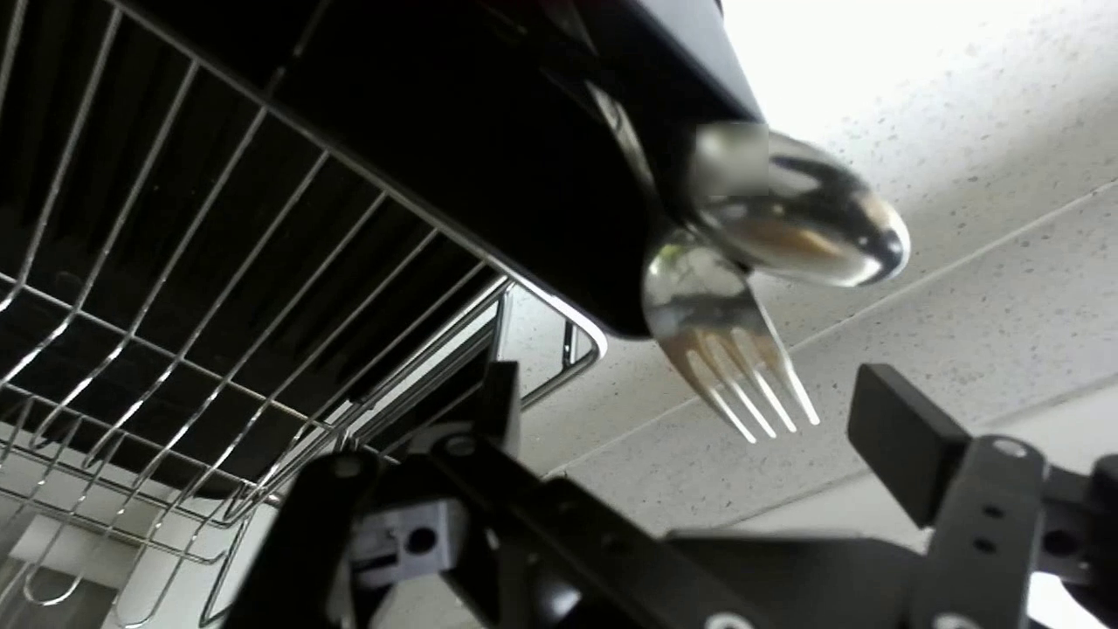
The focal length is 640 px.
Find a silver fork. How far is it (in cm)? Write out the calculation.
Position in the image: (712, 330)
Edges: (663, 236), (766, 433)
Size in the image = sqrt((766 - 663)^2 + (433 - 236)^2) = 222 px
Actual size: about 5.4 cm
Distance = focal length * actual size / size in the image = 640 * 5.4 / 222 = 15.6 cm
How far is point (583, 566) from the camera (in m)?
0.080
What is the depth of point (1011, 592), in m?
0.074
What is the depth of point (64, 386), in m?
0.356
